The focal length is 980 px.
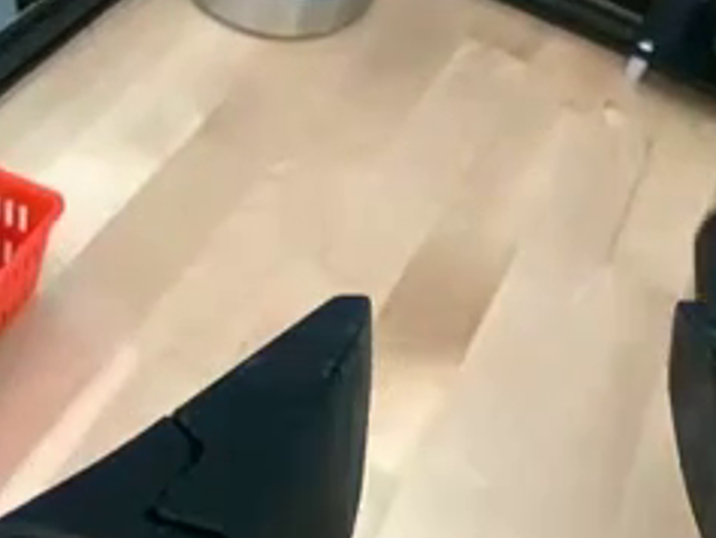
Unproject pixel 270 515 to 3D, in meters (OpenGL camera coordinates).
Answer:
(-0.006, -0.016, -0.068)

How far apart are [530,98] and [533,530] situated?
0.965ft

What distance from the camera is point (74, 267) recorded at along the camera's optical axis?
0.488 metres

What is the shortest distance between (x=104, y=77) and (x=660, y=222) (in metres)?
0.339

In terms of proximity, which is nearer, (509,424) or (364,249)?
(509,424)

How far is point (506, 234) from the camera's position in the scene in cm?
54.8

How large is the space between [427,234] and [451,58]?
15.7 cm

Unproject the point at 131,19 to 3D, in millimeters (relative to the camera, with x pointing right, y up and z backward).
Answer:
(-141, 156, -608)

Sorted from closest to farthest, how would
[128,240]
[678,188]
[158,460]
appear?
[158,460]
[128,240]
[678,188]

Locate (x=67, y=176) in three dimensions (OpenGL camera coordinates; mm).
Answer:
(-151, 49, -522)

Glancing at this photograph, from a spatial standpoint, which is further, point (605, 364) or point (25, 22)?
point (25, 22)

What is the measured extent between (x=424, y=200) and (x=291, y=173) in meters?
0.076

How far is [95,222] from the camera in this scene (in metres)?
0.507

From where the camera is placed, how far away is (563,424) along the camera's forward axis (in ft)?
1.567

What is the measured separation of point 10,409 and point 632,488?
0.282 m

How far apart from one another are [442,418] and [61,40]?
0.318 m

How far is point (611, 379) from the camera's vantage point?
0.499m

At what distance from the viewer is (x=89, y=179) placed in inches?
20.60

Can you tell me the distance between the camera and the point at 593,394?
0.492 meters

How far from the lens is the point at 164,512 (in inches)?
2.48

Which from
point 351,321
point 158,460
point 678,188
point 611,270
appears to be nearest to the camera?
point 158,460

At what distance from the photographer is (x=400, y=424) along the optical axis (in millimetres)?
463

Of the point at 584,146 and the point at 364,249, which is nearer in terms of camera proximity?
the point at 364,249
